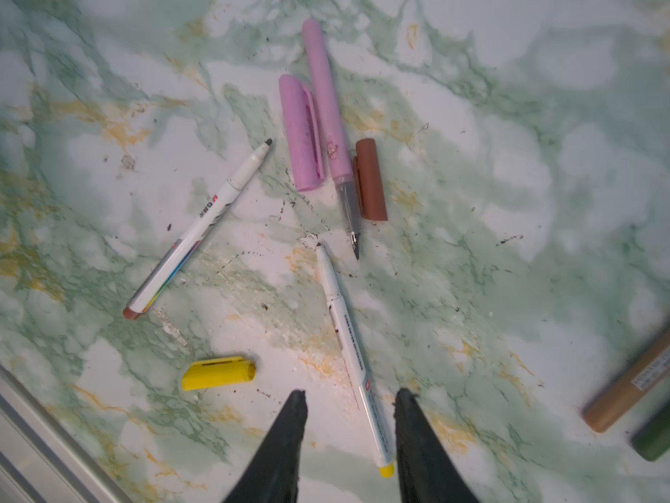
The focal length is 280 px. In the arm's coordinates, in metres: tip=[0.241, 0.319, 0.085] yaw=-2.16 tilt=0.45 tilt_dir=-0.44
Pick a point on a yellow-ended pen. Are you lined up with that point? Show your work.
Yellow-ended pen: at (352, 348)
Spot straight below the gripper: (353, 337)
Error right in the picture ≈ 0.000 m
Error up in the picture ≈ -0.006 m
Picture right, in the arm's axes = (cos(yaw), sin(yaw)) = (cos(-2.16), sin(-2.16)) = (-0.556, -0.831)
Picture up, in the arm's axes = (-sin(yaw), cos(yaw)) = (0.831, -0.556)
Move = error right · picture right + error up · picture up = 0.000 · (-0.556, -0.831) + (-0.006) · (0.831, -0.556) = (-0.005, 0.003) m
Goal = tip + move = (0.241, 0.319) + (-0.005, 0.003) = (0.236, 0.322) m
Distance to move = √((-0.005)² + 0.003²) = 0.006 m
Lined up (within 0.02 m)? 0.006 < 0.02, so yes
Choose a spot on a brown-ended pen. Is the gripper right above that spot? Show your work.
Brown-ended pen: at (202, 226)
Spot straight below the gripper: (353, 337)
Error right in the picture ≈ -0.087 m
Error up in the picture ≈ 0.058 m
Picture right, in the arm's axes = (cos(yaw), sin(yaw)) = (cos(-2.16), sin(-2.16)) = (-0.556, -0.831)
Picture up, in the arm's axes = (-sin(yaw), cos(yaw)) = (0.831, -0.556)
Move = error right · picture right + error up · picture up = -0.087 · (-0.556, -0.831) + 0.058 · (0.831, -0.556) = (0.097, 0.040) m
Goal = tip + move = (0.241, 0.319) + (0.097, 0.040) = (0.338, 0.359) m
Distance to move = √(0.097² + 0.040²) = 0.105 m
Lined up (within 0.02 m)? 0.105 ≥ 0.02, so no
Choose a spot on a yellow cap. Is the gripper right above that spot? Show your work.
Yellow cap: at (218, 372)
Spot straight below the gripper: (353, 337)
Error right in the picture ≈ -0.079 m
Error up in the picture ≈ -0.022 m
Picture right, in the arm's axes = (cos(yaw), sin(yaw)) = (cos(-2.16), sin(-2.16)) = (-0.556, -0.831)
Picture up, in the arm's axes = (-sin(yaw), cos(yaw)) = (0.831, -0.556)
Move = error right · picture right + error up · picture up = -0.079 · (-0.556, -0.831) + (-0.022) · (0.831, -0.556) = (0.026, 0.078) m
Goal = tip + move = (0.241, 0.319) + (0.026, 0.078) = (0.267, 0.397) m
Distance to move = √(0.026² + 0.078²) = 0.082 m
Lined up (within 0.02 m)? 0.082 ≥ 0.02, so no
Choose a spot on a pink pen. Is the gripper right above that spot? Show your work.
Pink pen: at (326, 109)
Spot straight below the gripper: (353, 337)
Error right in the picture ≈ -0.014 m
Error up in the picture ≈ 0.117 m
Picture right, in the arm's axes = (cos(yaw), sin(yaw)) = (cos(-2.16), sin(-2.16)) = (-0.556, -0.831)
Picture up, in the arm's axes = (-sin(yaw), cos(yaw)) = (0.831, -0.556)
Move = error right · picture right + error up · picture up = -0.014 · (-0.556, -0.831) + 0.117 · (0.831, -0.556) = (0.105, -0.053) m
Goal = tip + move = (0.241, 0.319) + (0.105, -0.053) = (0.346, 0.266) m
Distance to move = √(0.105² + (-0.053)²) = 0.118 m
Lined up (within 0.02 m)? 0.118 ≥ 0.02, so no
